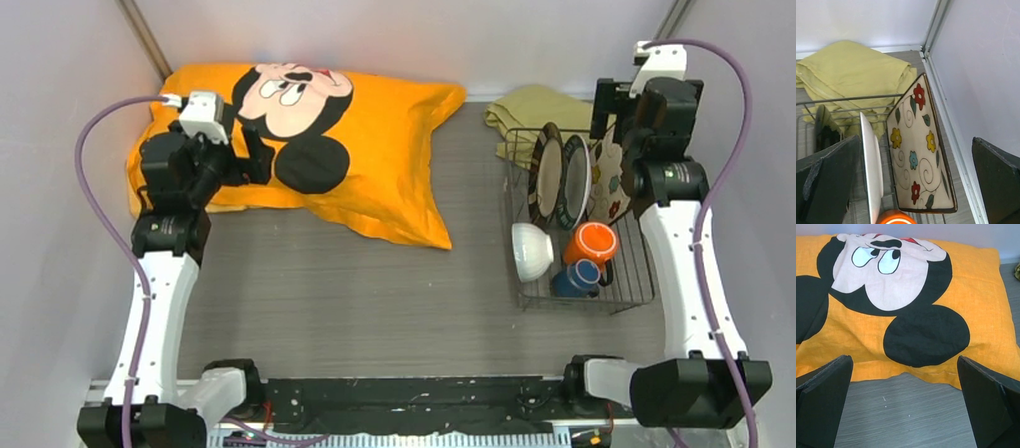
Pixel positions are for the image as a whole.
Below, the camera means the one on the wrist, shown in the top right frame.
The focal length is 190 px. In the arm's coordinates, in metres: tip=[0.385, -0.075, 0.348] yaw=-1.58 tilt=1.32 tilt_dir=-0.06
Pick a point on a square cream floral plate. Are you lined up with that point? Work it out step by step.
Square cream floral plate: at (918, 152)
Going straight down, the gripper lands at: (889, 185)
Error right in the picture ~ 0.040 m
Error up in the picture ~ 0.042 m
Picture right, in the arm's axes = (cos(yaw), sin(yaw)) = (cos(-1.58), sin(-1.58)) = (-0.009, -1.000)
Picture up, in the arm's axes = (-sin(yaw), cos(yaw)) = (1.000, -0.009)
Move = error right * picture right + error up * picture up = 0.040 * (-0.009, -1.000) + 0.042 * (1.000, -0.009) = (0.042, -0.040) m
New position = tip + move = (0.385, -0.075) + (0.042, -0.040) = (0.427, -0.115) m
Distance to move = sqrt(0.042**2 + (-0.040)**2) = 0.058 m
Lined up (within 0.02 m)? 0.058 >= 0.02, so no
